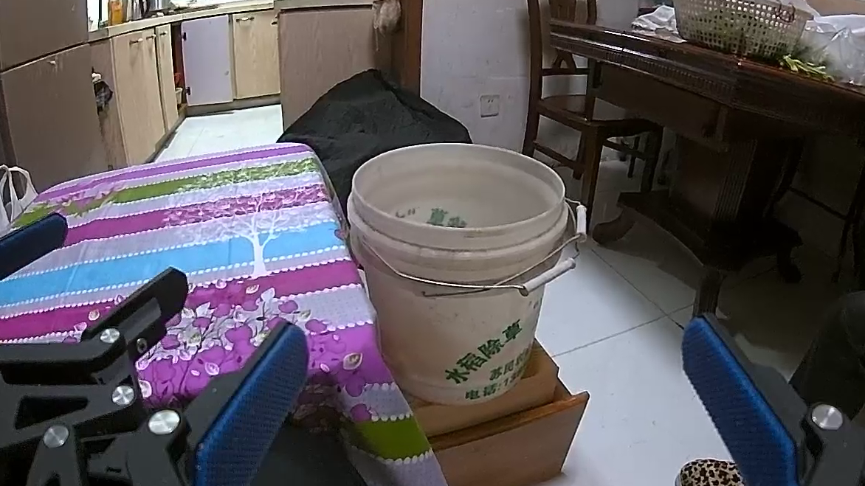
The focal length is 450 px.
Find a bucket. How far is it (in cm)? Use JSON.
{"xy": [457, 232], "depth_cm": 40.9}
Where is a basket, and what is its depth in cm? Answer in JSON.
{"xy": [749, 26], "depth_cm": 66.8}
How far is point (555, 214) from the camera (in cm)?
46.3
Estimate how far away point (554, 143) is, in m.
2.144
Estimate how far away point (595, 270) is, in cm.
140.6
